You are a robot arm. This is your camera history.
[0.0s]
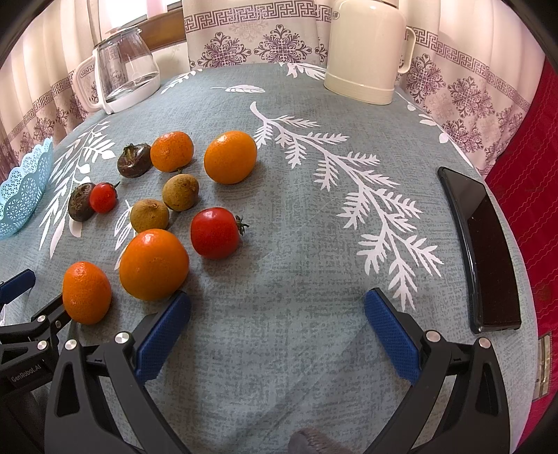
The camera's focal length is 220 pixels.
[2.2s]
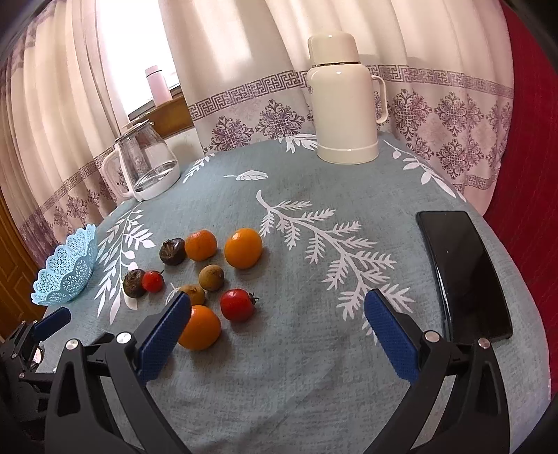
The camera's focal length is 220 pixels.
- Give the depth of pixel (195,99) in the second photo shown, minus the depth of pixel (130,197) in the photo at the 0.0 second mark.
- 332 millimetres
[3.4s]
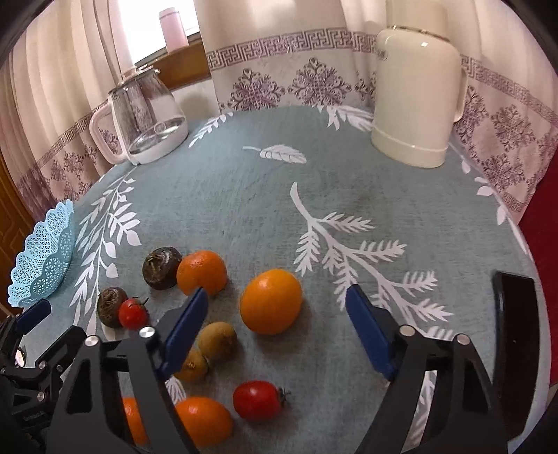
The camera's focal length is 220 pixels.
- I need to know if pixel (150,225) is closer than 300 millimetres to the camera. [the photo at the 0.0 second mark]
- yes
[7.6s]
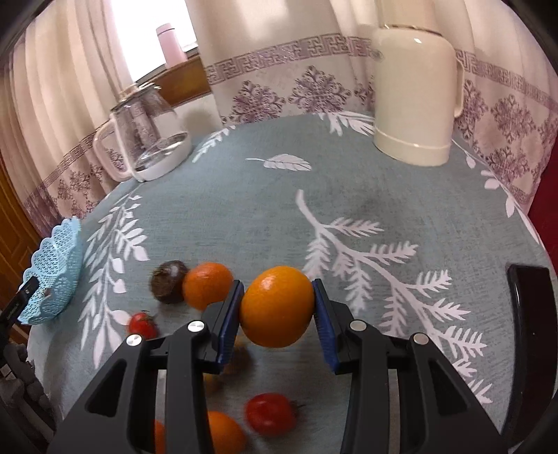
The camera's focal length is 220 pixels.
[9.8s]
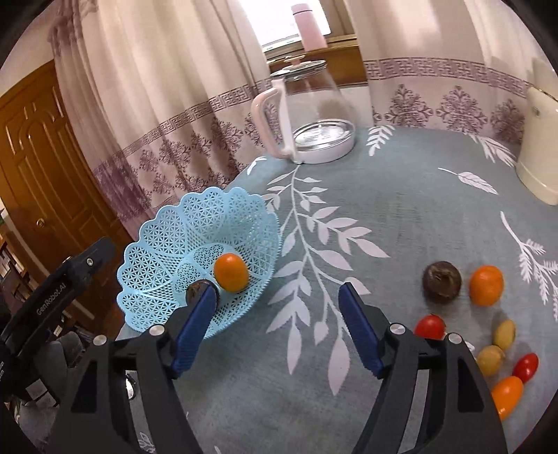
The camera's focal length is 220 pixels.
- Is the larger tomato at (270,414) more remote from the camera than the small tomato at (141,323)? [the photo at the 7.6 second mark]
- no
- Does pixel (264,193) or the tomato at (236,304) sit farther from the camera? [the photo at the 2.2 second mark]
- pixel (264,193)
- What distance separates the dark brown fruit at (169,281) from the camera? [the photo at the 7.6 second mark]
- roughly 163 millimetres
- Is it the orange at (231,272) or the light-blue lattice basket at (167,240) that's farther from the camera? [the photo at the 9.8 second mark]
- the light-blue lattice basket
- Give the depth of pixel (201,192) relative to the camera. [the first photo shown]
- roughly 157 millimetres
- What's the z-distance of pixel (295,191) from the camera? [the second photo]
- roughly 316 millimetres
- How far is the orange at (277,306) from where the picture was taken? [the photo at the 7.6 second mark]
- roughly 94 millimetres
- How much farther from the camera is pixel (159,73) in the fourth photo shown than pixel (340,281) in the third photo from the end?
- 354 millimetres
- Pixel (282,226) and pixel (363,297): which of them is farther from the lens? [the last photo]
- pixel (282,226)
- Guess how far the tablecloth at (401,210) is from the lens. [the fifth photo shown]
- roughly 241 millimetres
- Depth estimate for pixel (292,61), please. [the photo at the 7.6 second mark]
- roughly 375 millimetres
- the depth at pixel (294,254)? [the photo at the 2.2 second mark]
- roughly 224 millimetres
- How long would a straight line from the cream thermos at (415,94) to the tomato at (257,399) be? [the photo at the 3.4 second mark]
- roughly 320 millimetres
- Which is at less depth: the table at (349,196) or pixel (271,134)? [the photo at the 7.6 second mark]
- the table at (349,196)
